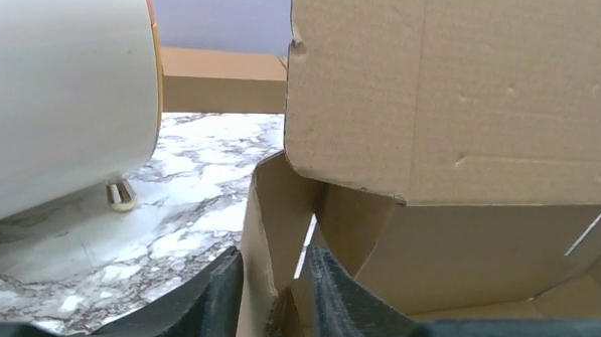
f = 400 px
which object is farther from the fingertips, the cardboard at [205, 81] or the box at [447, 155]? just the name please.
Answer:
the cardboard
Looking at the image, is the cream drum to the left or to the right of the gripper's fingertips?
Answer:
left
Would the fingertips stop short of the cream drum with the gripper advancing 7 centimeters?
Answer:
yes
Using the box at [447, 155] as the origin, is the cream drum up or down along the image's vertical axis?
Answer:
up
